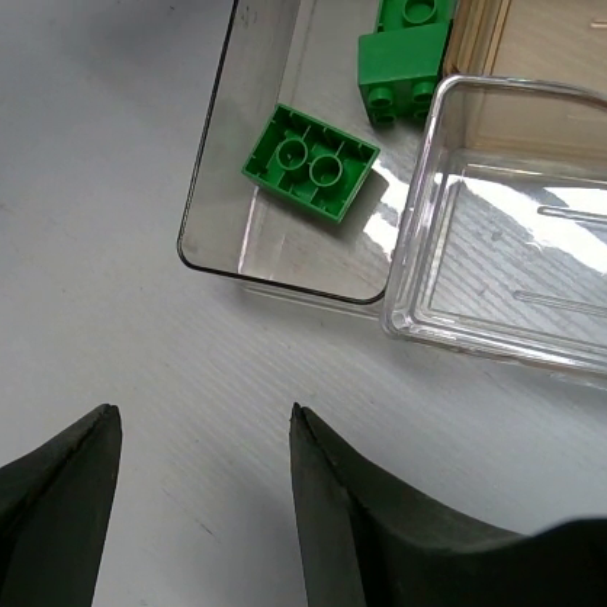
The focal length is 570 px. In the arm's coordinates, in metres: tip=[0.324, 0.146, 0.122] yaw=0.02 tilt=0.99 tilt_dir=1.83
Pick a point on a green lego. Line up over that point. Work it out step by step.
Green lego: pixel (304, 160)
Spot straight below the gripper: (297, 409)
Gap right in the image ≈ 0.010 m
Gap up in the image ≈ 0.100 m
Image right, in the arm's axes = (cos(yaw), sin(yaw)) = (cos(0.02), sin(0.02)) = (1.000, 0.020)
Image up, in the arm's axes = (-sin(yaw), cos(yaw)) = (-0.020, 1.000)
Move = gap right × image right + gap up × image up = 0.010 × (1.000, 0.020) + 0.100 × (-0.020, 1.000) = (0.008, 0.100) m
Goal = tip + move = (0.324, 0.146) + (0.008, 0.100) = (0.332, 0.246) m
Distance to move = √(0.008² + 0.100²) = 0.100 m
Already lined up (within 0.02 m)? 0.100 ≥ 0.02, so no
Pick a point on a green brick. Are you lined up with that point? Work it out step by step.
Green brick: pixel (397, 61)
Spot straight below the gripper: (297, 409)
Gap right in the image ≈ 0.047 m
Gap up in the image ≈ 0.129 m
Image right, in the arm's axes = (cos(yaw), sin(yaw)) = (cos(0.02), sin(0.02)) = (1.000, 0.020)
Image up, in the arm's axes = (-sin(yaw), cos(yaw)) = (-0.020, 1.000)
Move = gap right × image right + gap up × image up = 0.047 × (1.000, 0.020) + 0.129 × (-0.020, 1.000) = (0.044, 0.130) m
Goal = tip + move = (0.324, 0.146) + (0.044, 0.130) = (0.368, 0.276) m
Distance to move = √(0.044² + 0.130²) = 0.137 m
Lined up (within 0.02 m)? 0.137 ≥ 0.02, so no
